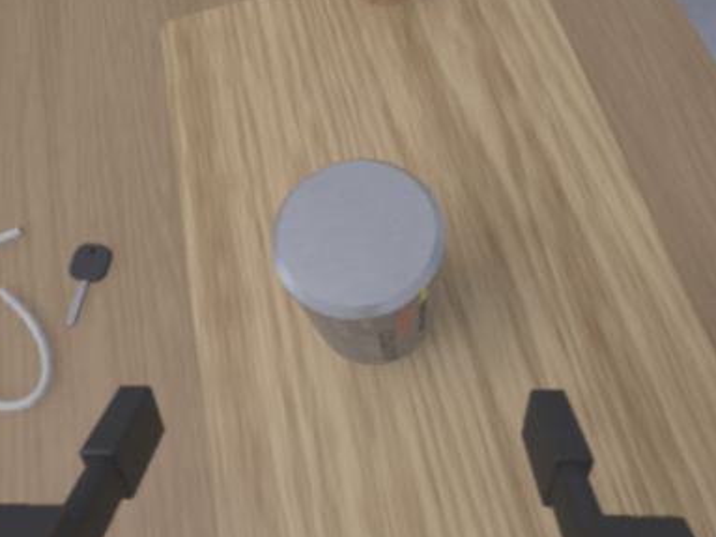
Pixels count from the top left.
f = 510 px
Depth-wise, the spot at x=419, y=130 or the can seen at x=361, y=257: which comes first?
It's the can seen at x=361, y=257.
What's the camera depth reading for the spot at x=371, y=229 in cm?
21.2 centimeters, roughly.
What's the camera depth reading for the key seen at x=86, y=272 in cm?
Around 34.2 centimeters.
Along the viewing direction, how far away is the spot at x=174, y=2 in cm?
Maybe 42.7 centimeters.
How do the spot at x=225, y=98 and the spot at x=238, y=289 compare, which is closer to the camera?
Should be the spot at x=238, y=289.
